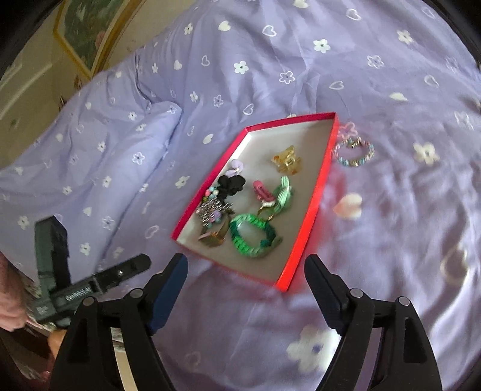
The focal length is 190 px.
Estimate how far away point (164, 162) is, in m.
0.601
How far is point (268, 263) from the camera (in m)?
0.195
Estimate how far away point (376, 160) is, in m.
0.191
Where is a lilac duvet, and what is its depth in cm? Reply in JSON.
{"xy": [119, 166], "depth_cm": 52.3}
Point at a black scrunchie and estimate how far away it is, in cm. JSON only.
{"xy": [229, 186], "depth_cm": 28.1}
